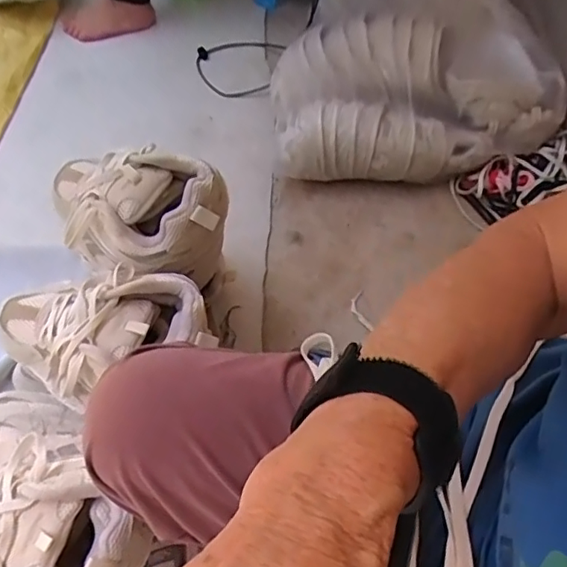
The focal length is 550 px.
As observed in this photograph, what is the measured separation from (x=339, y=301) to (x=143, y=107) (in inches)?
24.44

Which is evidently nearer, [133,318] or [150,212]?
[133,318]

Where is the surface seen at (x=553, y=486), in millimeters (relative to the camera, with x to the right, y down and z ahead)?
(128, 97, 261)

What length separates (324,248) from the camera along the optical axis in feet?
3.26

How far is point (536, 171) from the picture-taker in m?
1.04

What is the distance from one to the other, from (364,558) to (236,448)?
0.20 meters

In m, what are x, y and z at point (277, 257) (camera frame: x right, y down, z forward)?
(-0.010, -0.045, 0.962)

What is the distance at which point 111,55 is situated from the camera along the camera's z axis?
1.20 m

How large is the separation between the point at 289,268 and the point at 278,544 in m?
0.81

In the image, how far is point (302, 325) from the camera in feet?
2.95

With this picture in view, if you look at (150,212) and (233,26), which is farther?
(233,26)

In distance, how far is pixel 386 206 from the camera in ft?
3.35

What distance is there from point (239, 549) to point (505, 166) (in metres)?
1.03

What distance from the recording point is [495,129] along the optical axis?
1023 mm

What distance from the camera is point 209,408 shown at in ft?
1.11

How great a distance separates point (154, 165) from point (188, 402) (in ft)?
0.99

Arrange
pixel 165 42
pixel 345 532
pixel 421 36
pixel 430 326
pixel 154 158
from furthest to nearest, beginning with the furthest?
pixel 165 42, pixel 421 36, pixel 154 158, pixel 430 326, pixel 345 532

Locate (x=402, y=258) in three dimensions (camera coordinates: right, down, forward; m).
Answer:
(0.214, -0.045, 0.990)

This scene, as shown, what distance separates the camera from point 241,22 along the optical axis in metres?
1.38

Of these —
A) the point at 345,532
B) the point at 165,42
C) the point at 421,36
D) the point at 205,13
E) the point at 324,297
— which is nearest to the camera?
the point at 345,532

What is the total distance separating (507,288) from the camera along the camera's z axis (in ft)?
0.85

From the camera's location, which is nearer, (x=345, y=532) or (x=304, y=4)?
(x=345, y=532)

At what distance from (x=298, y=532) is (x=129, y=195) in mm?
453
